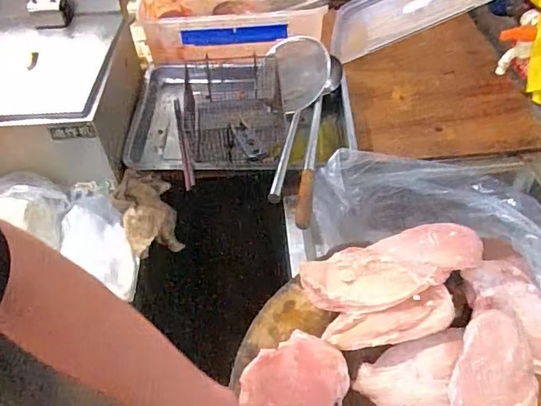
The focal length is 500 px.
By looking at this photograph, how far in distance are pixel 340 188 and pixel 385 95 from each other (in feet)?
1.124

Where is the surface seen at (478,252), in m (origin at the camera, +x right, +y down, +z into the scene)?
(0.265, 0.063, 0.627)

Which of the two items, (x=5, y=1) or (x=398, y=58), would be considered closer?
(x=5, y=1)

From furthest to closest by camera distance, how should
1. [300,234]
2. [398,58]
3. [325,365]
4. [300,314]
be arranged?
[398,58] → [300,234] → [300,314] → [325,365]

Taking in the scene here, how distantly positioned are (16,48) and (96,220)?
390 mm

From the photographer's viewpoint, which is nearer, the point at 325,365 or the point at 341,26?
the point at 325,365

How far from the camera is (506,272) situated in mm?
626

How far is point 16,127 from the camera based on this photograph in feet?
2.569

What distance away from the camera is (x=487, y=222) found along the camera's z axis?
0.939 metres

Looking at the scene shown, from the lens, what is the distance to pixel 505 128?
0.950 metres

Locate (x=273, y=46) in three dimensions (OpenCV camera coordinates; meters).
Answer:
(0.006, -0.334, 1.062)

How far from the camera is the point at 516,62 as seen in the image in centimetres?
99.6

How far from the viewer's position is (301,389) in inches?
21.97

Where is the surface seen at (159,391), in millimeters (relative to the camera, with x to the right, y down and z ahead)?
(-102, 174, 460)

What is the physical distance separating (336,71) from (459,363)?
657 millimetres

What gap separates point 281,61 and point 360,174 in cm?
32.2

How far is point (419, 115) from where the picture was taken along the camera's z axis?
99.7 centimetres

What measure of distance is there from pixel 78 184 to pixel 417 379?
0.637 metres

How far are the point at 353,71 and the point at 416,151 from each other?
285 millimetres

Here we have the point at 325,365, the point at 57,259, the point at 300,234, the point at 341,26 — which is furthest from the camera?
the point at 341,26

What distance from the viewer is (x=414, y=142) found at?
0.962 m

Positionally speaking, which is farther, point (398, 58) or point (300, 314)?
point (398, 58)

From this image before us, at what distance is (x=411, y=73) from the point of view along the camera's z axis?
44.41 inches
